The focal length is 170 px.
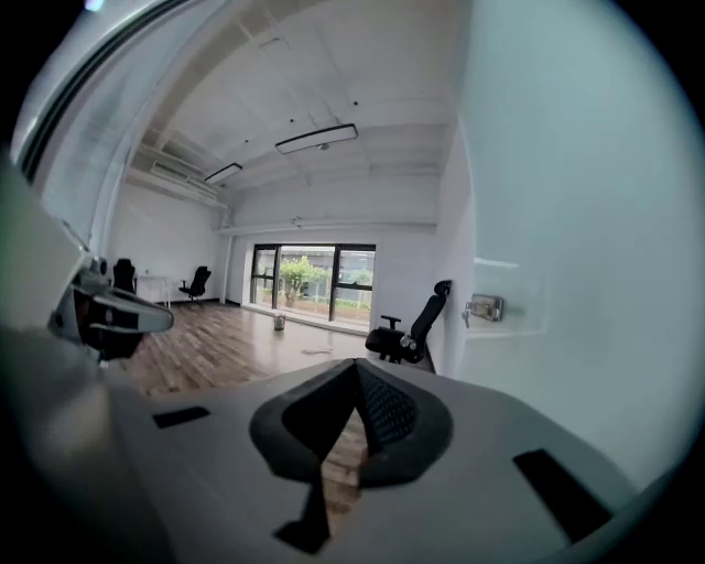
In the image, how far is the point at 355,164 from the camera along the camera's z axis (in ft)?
9.081

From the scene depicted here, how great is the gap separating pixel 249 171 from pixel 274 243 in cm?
182.9

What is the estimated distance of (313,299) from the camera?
3.656 metres

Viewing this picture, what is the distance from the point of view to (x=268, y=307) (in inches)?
156.20

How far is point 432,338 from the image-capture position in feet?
6.854

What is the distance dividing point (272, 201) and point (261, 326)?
114.77 inches

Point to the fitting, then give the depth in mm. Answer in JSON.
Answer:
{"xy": [486, 310], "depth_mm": 413}

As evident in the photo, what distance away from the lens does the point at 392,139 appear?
2.056 meters

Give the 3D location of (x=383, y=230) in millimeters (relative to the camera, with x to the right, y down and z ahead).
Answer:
(522, -866, 2879)

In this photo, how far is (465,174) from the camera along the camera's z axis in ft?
3.227

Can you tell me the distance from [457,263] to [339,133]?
193.7cm

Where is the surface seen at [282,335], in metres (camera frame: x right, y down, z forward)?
(-1.205, 0.940, 2.586)

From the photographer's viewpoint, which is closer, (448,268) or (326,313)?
(448,268)

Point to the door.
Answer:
(572,220)

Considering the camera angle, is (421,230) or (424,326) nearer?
(424,326)

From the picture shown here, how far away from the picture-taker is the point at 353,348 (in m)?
2.402

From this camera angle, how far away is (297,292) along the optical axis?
3788mm

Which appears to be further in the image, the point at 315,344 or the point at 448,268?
the point at 315,344

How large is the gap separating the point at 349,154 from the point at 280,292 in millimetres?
3391
